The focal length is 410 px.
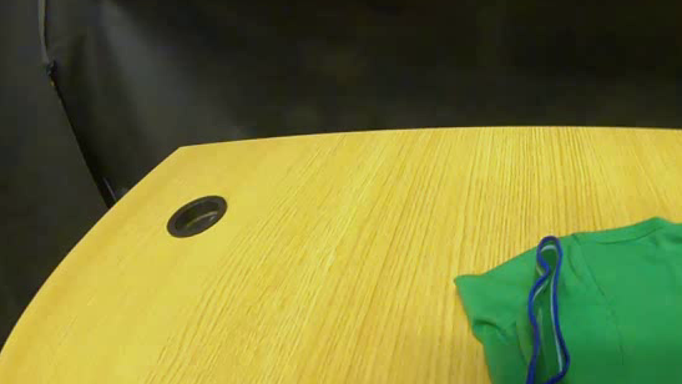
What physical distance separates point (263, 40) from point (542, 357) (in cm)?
38.4

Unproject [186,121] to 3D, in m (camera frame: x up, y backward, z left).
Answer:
(0.100, -0.471, 0.202)

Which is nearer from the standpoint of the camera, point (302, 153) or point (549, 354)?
point (549, 354)

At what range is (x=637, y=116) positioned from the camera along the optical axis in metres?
0.276

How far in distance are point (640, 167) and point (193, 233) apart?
0.322 m

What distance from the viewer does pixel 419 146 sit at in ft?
0.990

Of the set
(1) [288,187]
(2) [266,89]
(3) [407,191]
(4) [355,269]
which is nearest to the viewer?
(4) [355,269]

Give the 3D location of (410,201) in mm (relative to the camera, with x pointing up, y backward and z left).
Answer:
(-7, -242, -43)

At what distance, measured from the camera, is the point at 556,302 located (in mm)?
155

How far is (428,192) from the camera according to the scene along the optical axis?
244mm

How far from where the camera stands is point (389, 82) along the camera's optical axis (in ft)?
1.176

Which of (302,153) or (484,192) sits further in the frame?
(302,153)

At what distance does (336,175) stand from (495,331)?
177 mm

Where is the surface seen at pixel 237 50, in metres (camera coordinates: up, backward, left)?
(0.164, -0.392, 0.123)

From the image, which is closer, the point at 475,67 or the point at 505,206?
the point at 505,206

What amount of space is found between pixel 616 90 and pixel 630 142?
7.3cm

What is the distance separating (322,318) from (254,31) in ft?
1.053

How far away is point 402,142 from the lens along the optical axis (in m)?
0.314

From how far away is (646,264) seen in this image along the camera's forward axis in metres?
0.153

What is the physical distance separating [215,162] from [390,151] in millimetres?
194

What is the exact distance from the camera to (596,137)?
25.3cm

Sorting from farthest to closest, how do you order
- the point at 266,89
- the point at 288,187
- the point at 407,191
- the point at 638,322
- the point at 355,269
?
1. the point at 266,89
2. the point at 288,187
3. the point at 407,191
4. the point at 355,269
5. the point at 638,322

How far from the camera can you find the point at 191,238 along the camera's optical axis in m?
0.285
